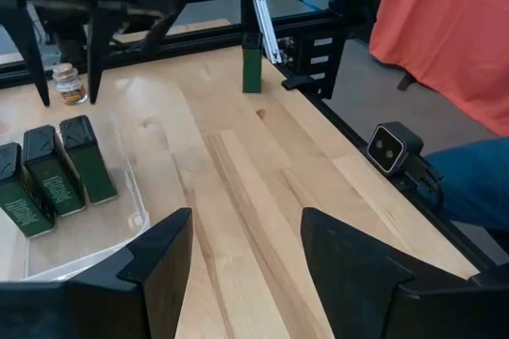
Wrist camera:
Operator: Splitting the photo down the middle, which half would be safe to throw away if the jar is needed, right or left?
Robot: right
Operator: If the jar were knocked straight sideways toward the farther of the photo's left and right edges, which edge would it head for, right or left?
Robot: right
